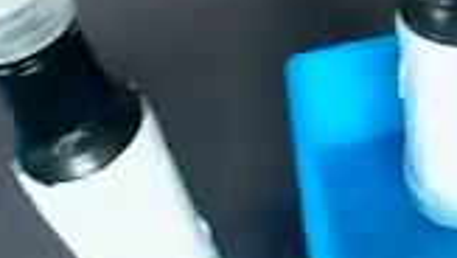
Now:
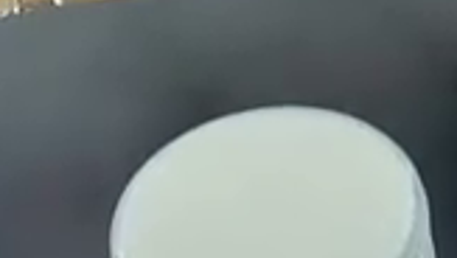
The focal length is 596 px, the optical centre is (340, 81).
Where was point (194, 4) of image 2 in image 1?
out of view
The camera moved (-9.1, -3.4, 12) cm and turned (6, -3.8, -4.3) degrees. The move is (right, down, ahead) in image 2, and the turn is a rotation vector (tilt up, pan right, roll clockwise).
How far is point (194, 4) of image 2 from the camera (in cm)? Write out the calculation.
In image 1: out of view, so can't triangulate
Depth by eye ≈ 57.2 cm
